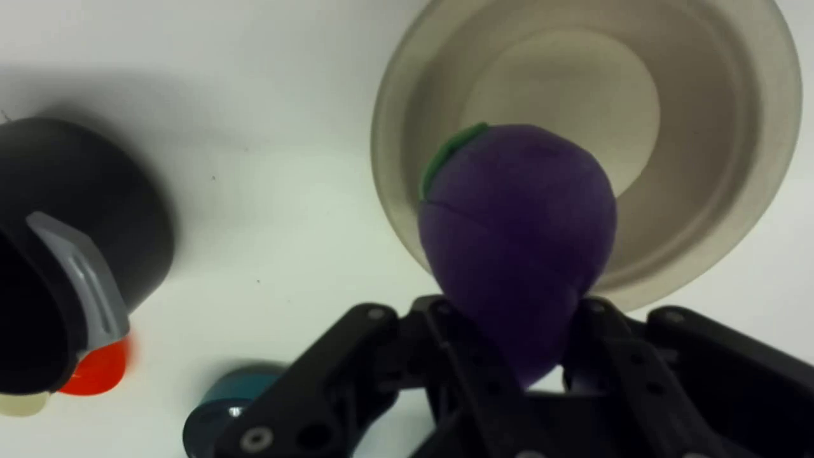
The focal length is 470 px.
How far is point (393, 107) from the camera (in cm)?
18.6
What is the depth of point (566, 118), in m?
0.21
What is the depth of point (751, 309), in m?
0.25
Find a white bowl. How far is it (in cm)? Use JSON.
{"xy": [699, 165], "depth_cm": 18.8}
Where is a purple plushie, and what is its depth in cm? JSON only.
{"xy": [517, 210], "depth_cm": 12.6}
